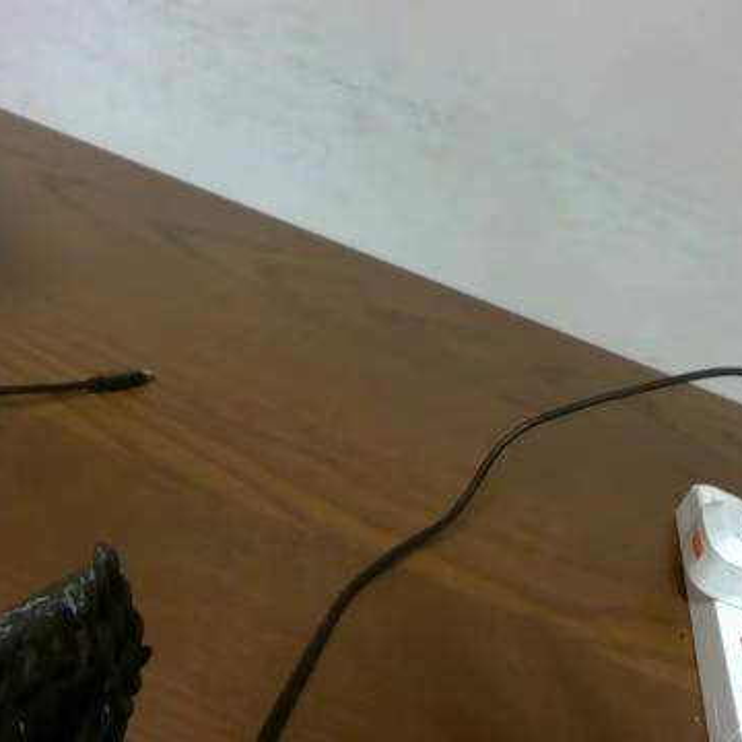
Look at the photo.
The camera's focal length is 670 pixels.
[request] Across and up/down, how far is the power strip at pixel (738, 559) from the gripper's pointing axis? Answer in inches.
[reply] Right by 5.4 in, down by 5.8 in.
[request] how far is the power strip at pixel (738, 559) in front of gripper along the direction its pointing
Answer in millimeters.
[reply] 184 mm.
